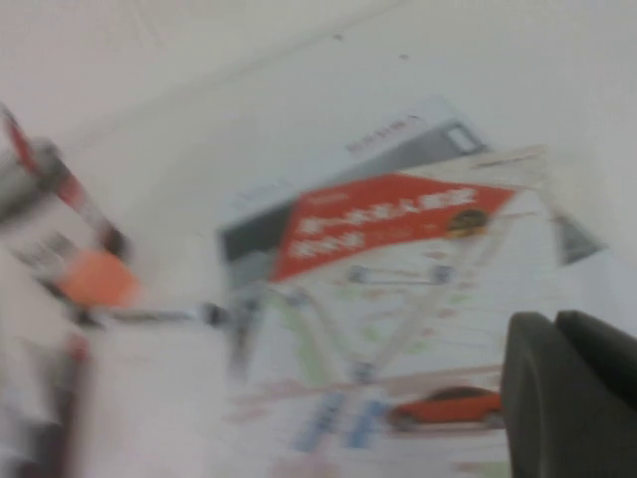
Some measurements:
quick check: the red map booklet at (387, 224) or pixel (553, 68) closer to cam?
The red map booklet at (387, 224) sits closer.
Compute the depth of pixel (266, 425) in camera coordinates.
322 mm or so.
In three-dimensional space, how far apart are the red map booklet at (387, 224) and pixel (266, 425)?
Approximately 150 mm.
How far from the camera would you say pixel (39, 282) is?
Close to 524 mm.
I need to know if pixel (176, 62) is closer than 500 mm to the camera. True or false?
false
Find the distance between pixel (282, 435) and the camera.
About 312 mm from the camera.
Compare the depth of pixel (543, 241) and pixel (31, 69). Which is farther?
Pixel (31, 69) is more distant.
I'd like to know the distance between pixel (31, 69) and pixel (543, 241).
Roughly 698 mm.
